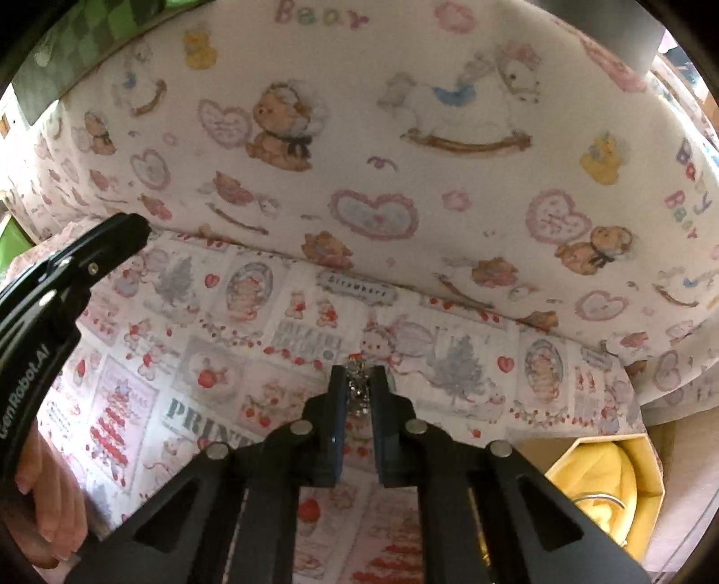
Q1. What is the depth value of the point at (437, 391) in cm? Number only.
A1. 12.5

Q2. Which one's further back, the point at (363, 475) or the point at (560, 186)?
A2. point at (363, 475)

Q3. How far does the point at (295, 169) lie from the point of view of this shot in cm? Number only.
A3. 9.5

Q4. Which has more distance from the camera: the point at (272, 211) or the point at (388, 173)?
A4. point at (272, 211)

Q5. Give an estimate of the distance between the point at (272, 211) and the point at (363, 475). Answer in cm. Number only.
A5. 12.9

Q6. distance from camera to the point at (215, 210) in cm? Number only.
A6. 13.3

